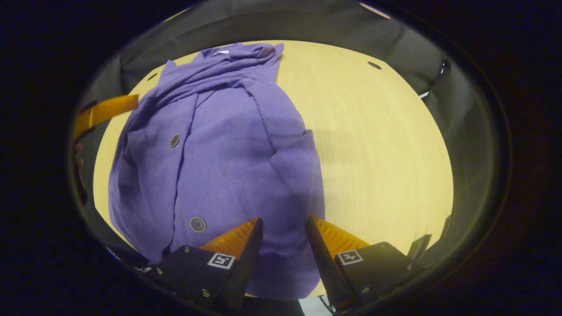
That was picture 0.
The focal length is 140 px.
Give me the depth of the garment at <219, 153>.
The estimated depth of the garment at <219, 153> from the camera is 0.154 m.
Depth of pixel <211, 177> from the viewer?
The distance between the camera and pixel <211, 177> comes out to 0.146 m.
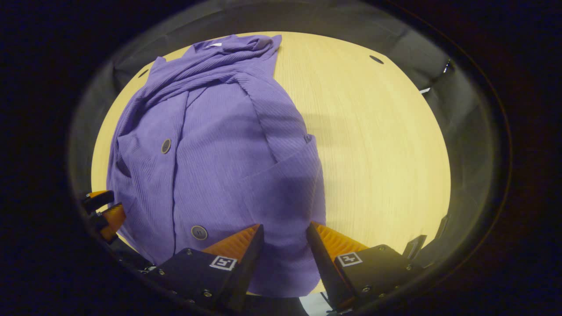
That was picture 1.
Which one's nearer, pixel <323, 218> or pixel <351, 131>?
Of pixel <323, 218> and pixel <351, 131>, nearest the camera position is pixel <323, 218>.
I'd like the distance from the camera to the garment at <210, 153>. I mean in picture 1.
Seen from the camera, the garment at <210, 153> lies at a depth of 0.143 m.
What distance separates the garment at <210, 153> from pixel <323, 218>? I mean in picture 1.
The vector from the garment at <210, 153> to pixel <323, 218> has a length of 0.145 m.
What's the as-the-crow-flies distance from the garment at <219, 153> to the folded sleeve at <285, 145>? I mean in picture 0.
The real-world distance between the garment at <219, 153> and the folded sleeve at <285, 145> is approximately 0.078 m.
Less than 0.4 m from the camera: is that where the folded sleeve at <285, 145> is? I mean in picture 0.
yes
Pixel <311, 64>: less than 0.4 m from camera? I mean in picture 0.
yes
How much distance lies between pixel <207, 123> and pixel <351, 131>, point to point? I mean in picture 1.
Pixel <207, 123> and pixel <351, 131> sit about 0.182 m from each other.
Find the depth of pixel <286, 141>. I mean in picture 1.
Pixel <286, 141> lies at roughly 0.139 m from the camera.
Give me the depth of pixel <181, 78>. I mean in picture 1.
From the lens, pixel <181, 78> is about 0.149 m away.
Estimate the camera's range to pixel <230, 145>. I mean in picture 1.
Pixel <230, 145> has a depth from the camera of 0.145 m.
